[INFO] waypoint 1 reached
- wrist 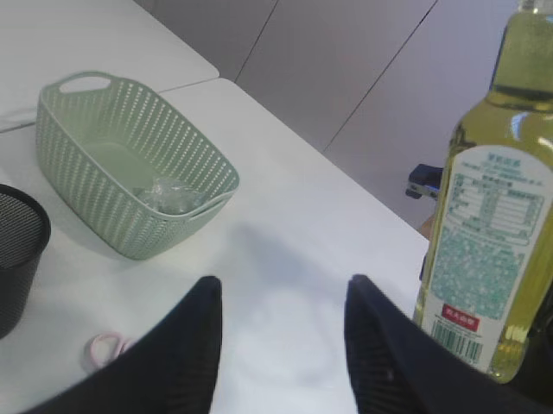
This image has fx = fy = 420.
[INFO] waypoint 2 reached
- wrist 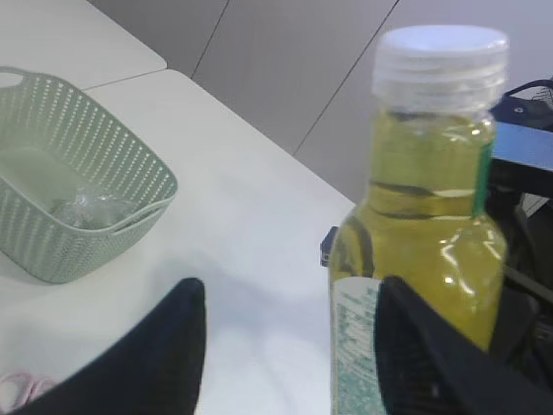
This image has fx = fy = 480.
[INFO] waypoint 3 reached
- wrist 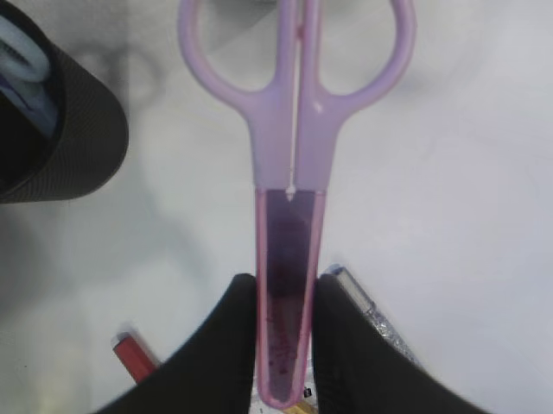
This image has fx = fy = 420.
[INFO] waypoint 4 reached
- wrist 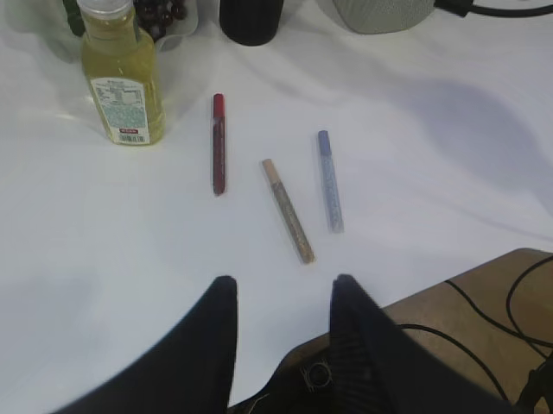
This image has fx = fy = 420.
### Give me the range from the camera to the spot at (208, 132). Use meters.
Relative to the camera, the spot at (208, 132) sits at a depth of 0.507 m.

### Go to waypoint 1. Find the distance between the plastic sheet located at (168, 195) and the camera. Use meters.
The camera's distance to the plastic sheet located at (168, 195) comes out to 0.496 m.

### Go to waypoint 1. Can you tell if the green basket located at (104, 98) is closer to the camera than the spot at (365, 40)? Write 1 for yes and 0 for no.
1

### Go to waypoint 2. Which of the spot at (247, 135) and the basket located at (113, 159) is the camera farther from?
Ranking the spot at (247, 135) and the basket located at (113, 159) by depth, the farther comes out as the spot at (247, 135).

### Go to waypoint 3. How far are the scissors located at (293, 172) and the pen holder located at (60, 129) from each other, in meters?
A string stretched from the scissors located at (293, 172) to the pen holder located at (60, 129) would measure 0.102 m.

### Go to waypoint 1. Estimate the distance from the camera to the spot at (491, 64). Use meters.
Looking through the camera, the spot at (491, 64) is about 1.155 m away.

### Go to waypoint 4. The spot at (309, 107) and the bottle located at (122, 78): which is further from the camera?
As for the spot at (309, 107) and the bottle located at (122, 78), the farther away is the spot at (309, 107).

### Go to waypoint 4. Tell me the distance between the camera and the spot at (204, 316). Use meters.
The camera sees the spot at (204, 316) at a depth of 0.093 m.

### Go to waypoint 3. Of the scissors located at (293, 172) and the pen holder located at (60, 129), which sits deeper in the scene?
Looking at the scissors located at (293, 172) and the pen holder located at (60, 129), the one further back is the pen holder.

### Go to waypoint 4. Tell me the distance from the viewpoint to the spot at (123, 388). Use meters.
The z-distance from the camera to the spot at (123, 388) is 0.068 m.

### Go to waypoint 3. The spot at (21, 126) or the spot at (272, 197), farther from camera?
From the camera's viewpoint, the farther of the spot at (21, 126) and the spot at (272, 197) is the spot at (21, 126).

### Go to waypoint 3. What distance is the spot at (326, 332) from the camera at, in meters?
The estimated depth of the spot at (326, 332) from the camera is 0.092 m.

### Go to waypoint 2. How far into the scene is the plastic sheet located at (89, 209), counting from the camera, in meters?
The depth of the plastic sheet located at (89, 209) is 0.493 m.

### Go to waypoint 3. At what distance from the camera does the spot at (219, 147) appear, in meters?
The estimated depth of the spot at (219, 147) from the camera is 0.269 m.

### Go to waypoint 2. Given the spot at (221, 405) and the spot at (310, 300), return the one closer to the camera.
Weighing the spot at (221, 405) against the spot at (310, 300) for camera distance, the nearer is the spot at (221, 405).

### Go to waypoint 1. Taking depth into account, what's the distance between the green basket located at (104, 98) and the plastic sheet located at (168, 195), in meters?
The plastic sheet located at (168, 195) lies at a distance from the green basket located at (104, 98) of about 0.148 m.

